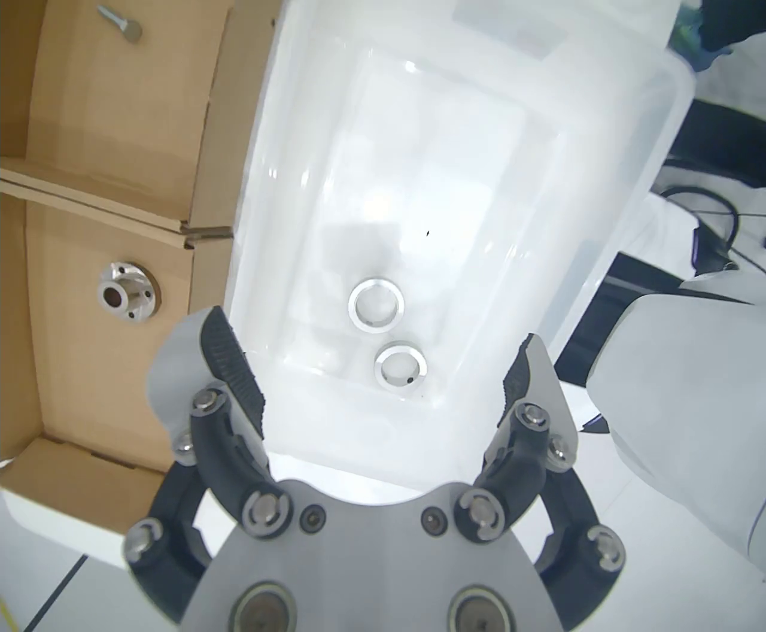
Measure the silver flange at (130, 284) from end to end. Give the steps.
Physical size ≈ 4.8 cm
Edge pixels: (120, 317), (137, 266)
Size in the image = √((137 - 120)² + (317 - 266)²) = 54 px
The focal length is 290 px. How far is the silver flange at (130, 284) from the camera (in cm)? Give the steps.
Depth = focal length · physical size / size in the image = 290 · 4.8 / 54 = 25.8 cm
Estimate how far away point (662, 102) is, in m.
0.206
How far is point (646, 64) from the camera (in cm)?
19.9
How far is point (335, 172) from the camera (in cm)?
22.7
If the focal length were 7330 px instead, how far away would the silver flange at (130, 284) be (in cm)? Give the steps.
Depth = focal length · physical size / size in the image = 7330 · 4.8 / 54 = 651.6 cm
